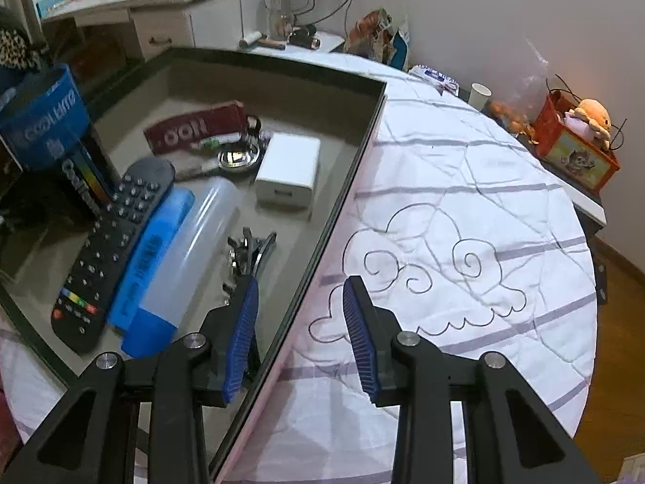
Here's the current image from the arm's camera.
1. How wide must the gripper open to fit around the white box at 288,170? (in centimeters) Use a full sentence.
From the image, the width of the white box at 288,170 is estimated at 4.1 cm.
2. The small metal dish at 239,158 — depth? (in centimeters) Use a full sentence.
Along the camera's viewing axis, the small metal dish at 239,158 is 22.4 cm out.
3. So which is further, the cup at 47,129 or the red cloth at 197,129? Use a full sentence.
Of the cup at 47,129 and the red cloth at 197,129, the one farther from the camera is the red cloth.
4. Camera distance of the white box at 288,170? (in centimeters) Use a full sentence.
The white box at 288,170 has a depth from the camera of 20.7 cm.
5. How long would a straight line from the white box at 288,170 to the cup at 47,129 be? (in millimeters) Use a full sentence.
The direct distance between the white box at 288,170 and the cup at 47,129 works out to 167 mm.
